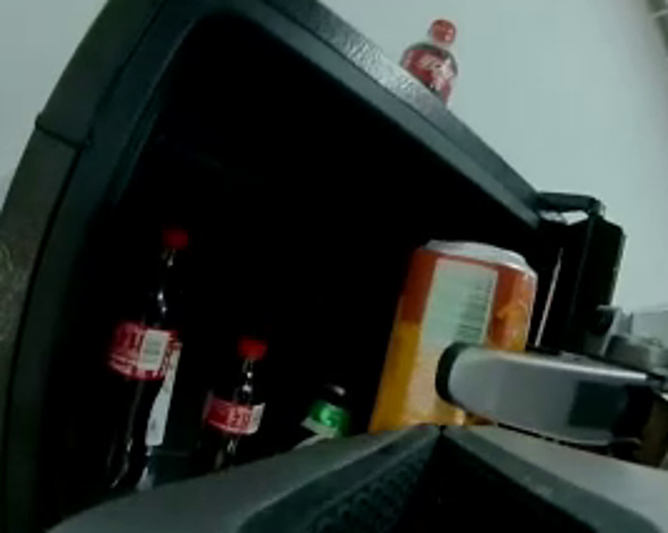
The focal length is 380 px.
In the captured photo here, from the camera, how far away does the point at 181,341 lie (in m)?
0.395

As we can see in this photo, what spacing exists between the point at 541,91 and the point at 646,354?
0.976 metres

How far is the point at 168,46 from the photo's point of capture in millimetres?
139

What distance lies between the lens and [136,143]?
153 millimetres

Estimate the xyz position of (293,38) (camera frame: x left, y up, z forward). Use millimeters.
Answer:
(22, 104, 161)

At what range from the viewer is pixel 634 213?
1.348m

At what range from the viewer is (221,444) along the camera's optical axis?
35.5 cm

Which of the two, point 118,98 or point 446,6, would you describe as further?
point 446,6

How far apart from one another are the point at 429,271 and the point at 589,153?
125.0cm

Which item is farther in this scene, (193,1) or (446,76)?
(446,76)

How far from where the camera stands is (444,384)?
0.135 meters

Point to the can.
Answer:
[449,334]

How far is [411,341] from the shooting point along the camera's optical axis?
6.49 inches

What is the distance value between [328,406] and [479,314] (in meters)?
0.293

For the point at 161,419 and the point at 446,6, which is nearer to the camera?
the point at 161,419

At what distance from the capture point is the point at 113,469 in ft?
0.979

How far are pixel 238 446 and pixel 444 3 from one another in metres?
0.833

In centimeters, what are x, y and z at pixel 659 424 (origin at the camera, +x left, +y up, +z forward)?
(-14.1, -7.5, 12.3)
